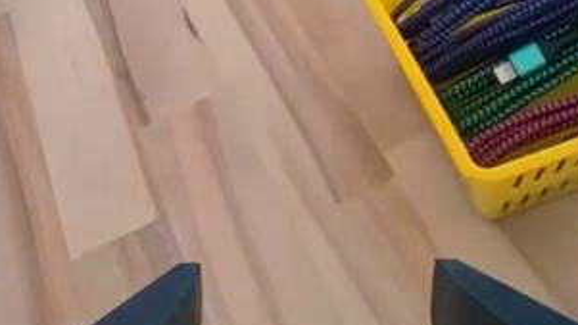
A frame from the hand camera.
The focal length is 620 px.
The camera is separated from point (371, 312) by 0.23 metres.
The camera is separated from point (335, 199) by 0.25 metres.
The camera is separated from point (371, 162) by 0.26 metres.
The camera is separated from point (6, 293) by 0.26 metres.
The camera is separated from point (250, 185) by 0.26 metres.
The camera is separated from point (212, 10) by 0.32 metres.
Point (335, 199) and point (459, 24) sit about 0.08 metres from each other.
